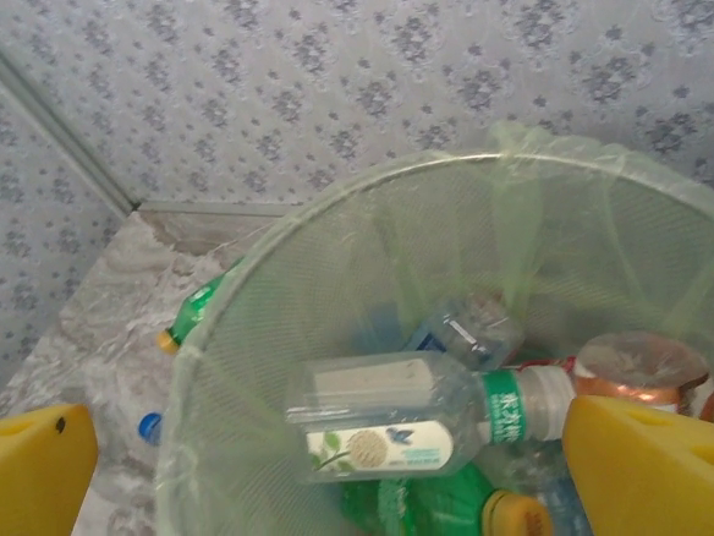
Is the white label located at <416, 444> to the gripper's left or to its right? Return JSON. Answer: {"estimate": "right"}
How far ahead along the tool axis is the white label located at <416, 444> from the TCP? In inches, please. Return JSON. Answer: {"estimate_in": 4.6}
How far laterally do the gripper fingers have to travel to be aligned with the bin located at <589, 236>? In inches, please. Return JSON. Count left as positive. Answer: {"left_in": -5.4}
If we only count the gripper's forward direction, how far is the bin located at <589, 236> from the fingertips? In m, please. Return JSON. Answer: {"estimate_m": 0.155}
